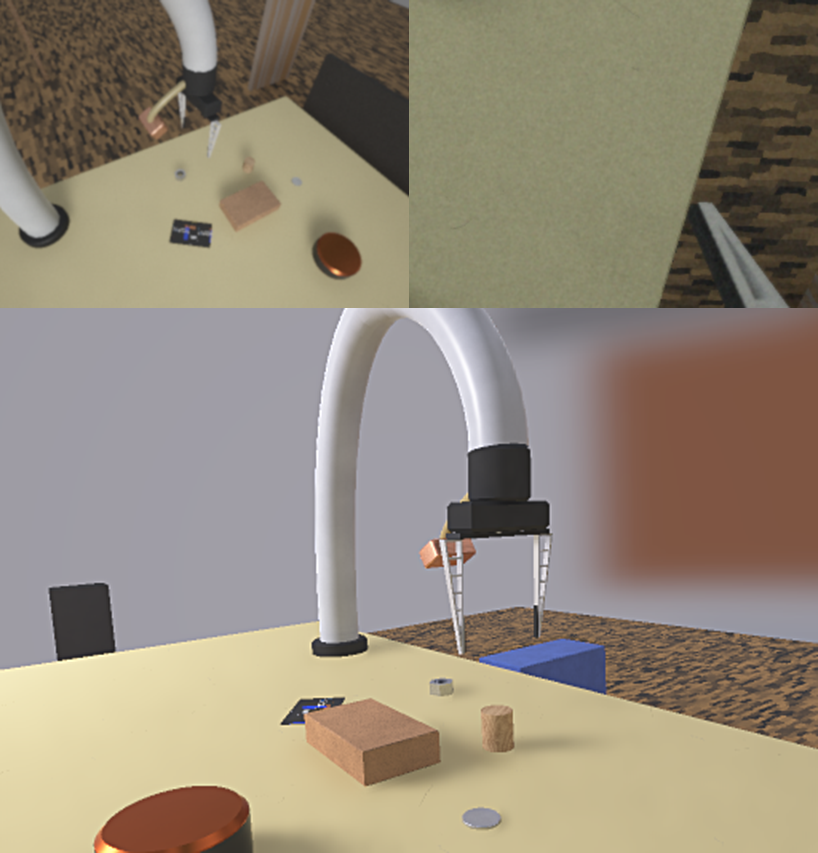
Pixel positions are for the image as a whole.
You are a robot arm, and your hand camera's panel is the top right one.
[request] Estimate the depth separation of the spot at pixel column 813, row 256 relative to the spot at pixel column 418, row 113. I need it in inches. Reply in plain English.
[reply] Roughly 59.6 inches.
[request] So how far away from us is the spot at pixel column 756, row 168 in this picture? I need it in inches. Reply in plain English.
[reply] It's 55.3 inches away.
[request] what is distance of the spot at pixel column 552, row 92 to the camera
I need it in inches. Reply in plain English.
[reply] Depth: 6.7 inches.
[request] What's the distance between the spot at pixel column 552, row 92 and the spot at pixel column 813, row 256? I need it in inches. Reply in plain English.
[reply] Just about 65.6 inches.
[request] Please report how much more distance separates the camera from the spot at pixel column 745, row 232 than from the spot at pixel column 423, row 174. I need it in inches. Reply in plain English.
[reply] 54.4 inches farther.
